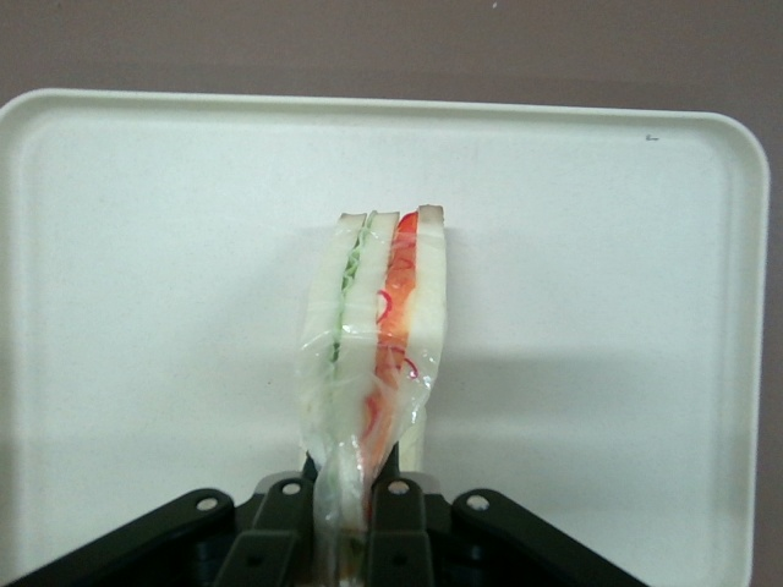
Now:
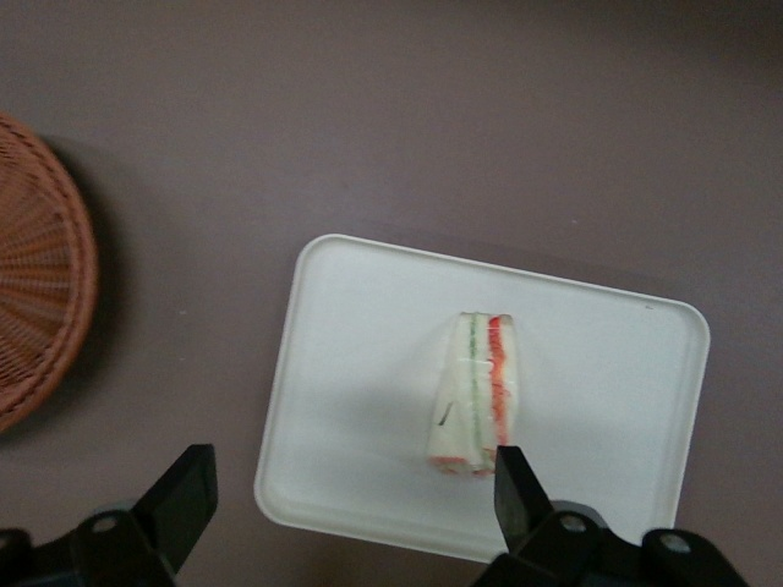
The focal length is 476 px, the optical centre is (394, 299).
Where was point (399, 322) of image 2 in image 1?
[207, 239]
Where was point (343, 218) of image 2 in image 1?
[65, 62]
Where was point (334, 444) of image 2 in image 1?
[131, 480]
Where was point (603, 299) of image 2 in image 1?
[570, 135]
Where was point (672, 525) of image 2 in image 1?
[747, 508]
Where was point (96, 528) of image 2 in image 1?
on the gripper
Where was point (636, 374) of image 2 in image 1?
[648, 261]
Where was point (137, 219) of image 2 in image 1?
out of view
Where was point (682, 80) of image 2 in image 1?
out of view
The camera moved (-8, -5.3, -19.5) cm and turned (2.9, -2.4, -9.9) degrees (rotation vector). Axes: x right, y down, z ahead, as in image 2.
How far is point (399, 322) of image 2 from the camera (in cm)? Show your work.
In image 1: (207, 239)
Lens distortion: small
Without the rotation = (207, 239) rotated by (-2.9, 2.4, 9.9) degrees = (241, 235)
Shift in x = 241 - 399 = -158 px
Pixels from centre = 241 - 394 = -153 px
Depth = (focal length × move right - pixels from centre × move ahead) / shift = (476 × (-8) - (-153) × (-19.5)) / (-158) = (-3808 - 2983.5) / (-158) = -6791.5 / (-158) = 43.0 cm
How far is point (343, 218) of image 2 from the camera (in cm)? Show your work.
In image 1: (65, 62)
Lens distortion: small
Without the rotation = (65, 62) rotated by (-2.9, 2.4, 9.9) degrees = (142, 49)
Shift in x = 142 - 343 = -201 px
Pixels from centre = 142 - 394 = -252 px
Depth = (focal length × move right - pixels from centre × move ahead) / shift = (476 × (-8) - (-252) × (-19.5)) / (-201) = (-3808 - 4914) / (-201) = -8722 / (-201) = 43.4 cm
